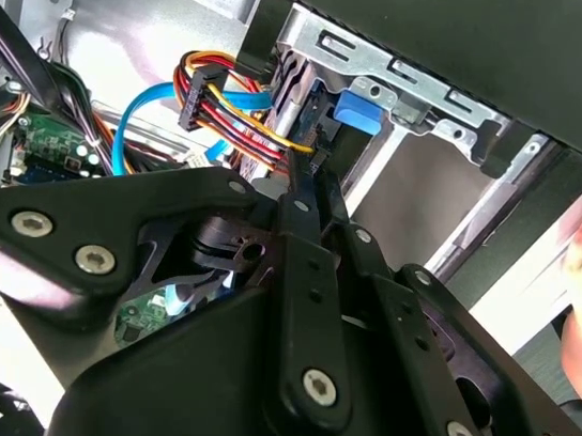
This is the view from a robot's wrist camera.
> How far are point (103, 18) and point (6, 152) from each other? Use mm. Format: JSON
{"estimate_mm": 125}
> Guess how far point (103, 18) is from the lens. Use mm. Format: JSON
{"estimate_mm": 270}
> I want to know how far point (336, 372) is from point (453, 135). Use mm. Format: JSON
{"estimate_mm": 115}
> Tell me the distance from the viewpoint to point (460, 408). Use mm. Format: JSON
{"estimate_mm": 74}
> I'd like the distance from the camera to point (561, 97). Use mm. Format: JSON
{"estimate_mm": 135}
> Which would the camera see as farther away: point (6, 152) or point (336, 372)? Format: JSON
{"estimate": "point (6, 152)"}
